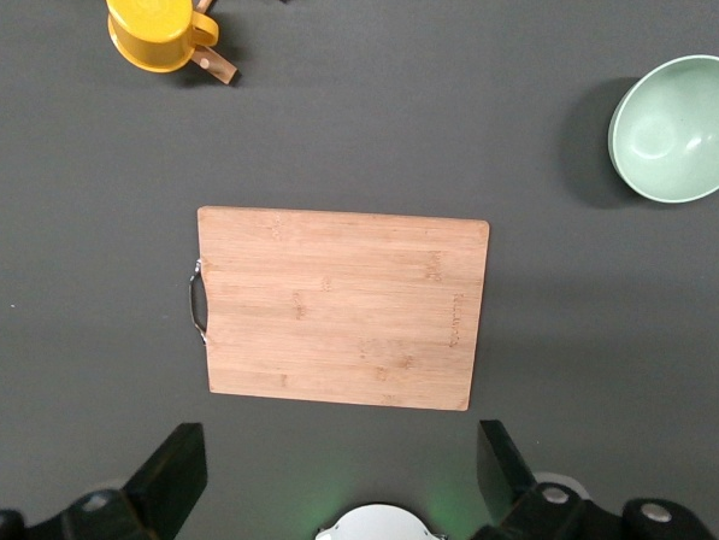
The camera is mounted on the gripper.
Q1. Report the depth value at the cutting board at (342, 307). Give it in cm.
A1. 55.7

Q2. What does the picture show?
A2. A wooden board with a metal handle lies on a grey surface, with a yellow mug, a pale green bowl and black gripper parts around the edges.

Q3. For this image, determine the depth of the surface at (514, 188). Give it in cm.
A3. 51.6

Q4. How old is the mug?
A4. Can't tell from the photo.

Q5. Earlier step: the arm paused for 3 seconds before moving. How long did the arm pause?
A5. 3 seconds

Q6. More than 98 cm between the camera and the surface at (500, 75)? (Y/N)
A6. N

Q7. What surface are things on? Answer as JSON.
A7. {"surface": "plain dark grey surface"}

